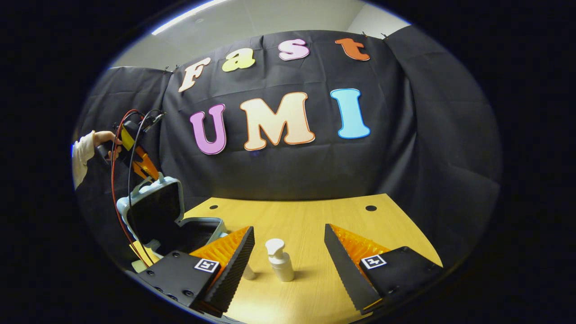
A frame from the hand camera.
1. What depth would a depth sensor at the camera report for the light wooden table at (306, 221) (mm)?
546 mm.
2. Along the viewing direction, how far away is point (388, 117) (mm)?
566 mm.
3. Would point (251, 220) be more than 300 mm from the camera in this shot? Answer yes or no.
Yes.
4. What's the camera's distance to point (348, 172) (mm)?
670 mm.
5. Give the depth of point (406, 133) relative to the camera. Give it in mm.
557 mm.
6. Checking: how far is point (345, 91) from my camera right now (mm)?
585 mm.
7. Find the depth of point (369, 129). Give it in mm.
605 mm.
